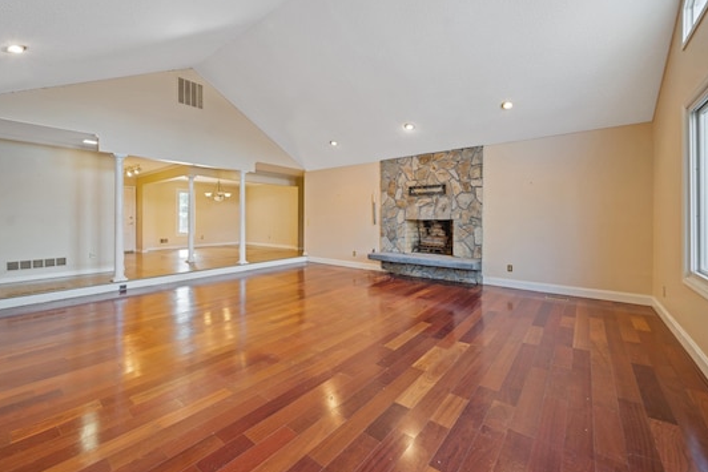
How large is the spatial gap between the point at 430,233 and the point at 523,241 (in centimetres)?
188

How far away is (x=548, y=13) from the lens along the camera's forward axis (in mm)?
3353

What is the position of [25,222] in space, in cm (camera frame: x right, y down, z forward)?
(-542, -23, 494)

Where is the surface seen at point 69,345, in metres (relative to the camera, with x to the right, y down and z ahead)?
(-2.68, 1.02, 2.89)

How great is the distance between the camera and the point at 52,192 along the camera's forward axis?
518cm

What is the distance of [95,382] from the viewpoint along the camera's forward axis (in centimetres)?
227

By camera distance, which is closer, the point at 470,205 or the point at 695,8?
the point at 695,8

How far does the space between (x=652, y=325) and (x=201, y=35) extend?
6.21 metres

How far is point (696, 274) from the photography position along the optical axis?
315 cm

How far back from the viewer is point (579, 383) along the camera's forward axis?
251 cm

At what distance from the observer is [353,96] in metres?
5.24

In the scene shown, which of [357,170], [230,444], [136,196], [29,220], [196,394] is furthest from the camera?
[136,196]

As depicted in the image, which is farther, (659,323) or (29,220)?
(29,220)

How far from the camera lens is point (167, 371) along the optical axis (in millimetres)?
2457

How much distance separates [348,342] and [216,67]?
5058 mm

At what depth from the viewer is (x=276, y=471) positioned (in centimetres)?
154

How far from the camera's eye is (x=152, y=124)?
211 inches

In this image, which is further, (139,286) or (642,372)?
(139,286)

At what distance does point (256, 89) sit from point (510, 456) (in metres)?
6.01

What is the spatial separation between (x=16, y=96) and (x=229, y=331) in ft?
14.4

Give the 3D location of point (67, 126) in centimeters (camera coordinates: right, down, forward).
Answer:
(-424, -162, 440)

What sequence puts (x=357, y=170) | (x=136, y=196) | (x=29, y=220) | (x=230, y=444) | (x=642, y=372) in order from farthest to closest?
1. (x=136, y=196)
2. (x=357, y=170)
3. (x=29, y=220)
4. (x=642, y=372)
5. (x=230, y=444)

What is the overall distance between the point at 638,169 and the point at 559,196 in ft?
3.05
